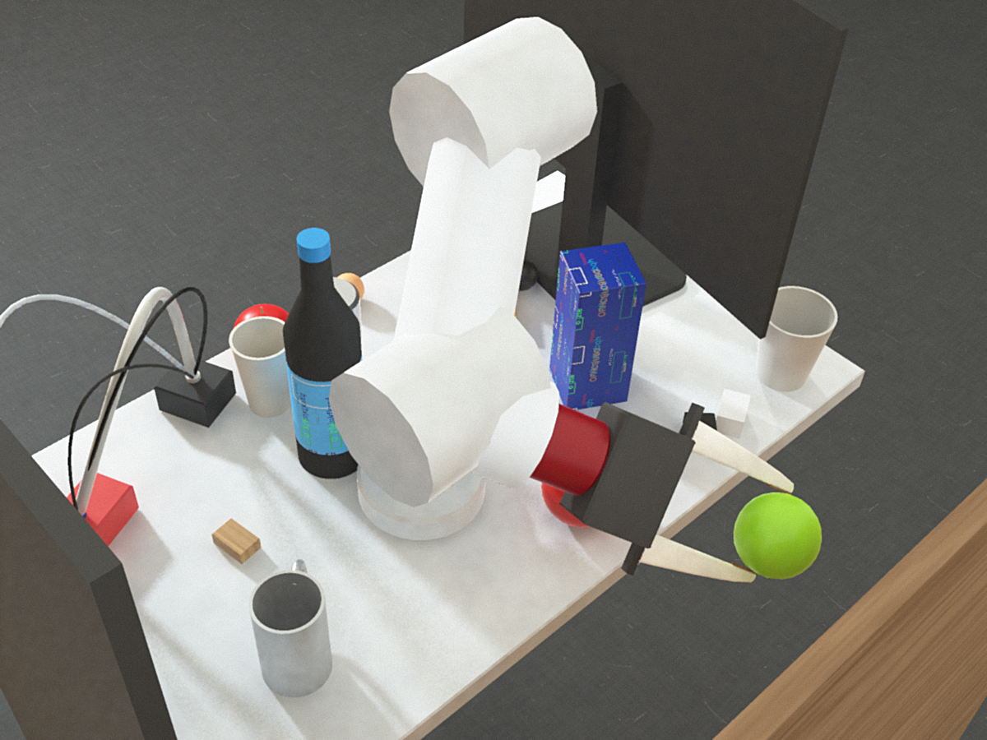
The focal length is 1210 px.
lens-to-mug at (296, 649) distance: 1.06 meters
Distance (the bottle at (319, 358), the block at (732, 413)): 0.47 meters
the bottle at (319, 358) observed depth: 1.17 meters
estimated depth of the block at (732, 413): 1.35 meters
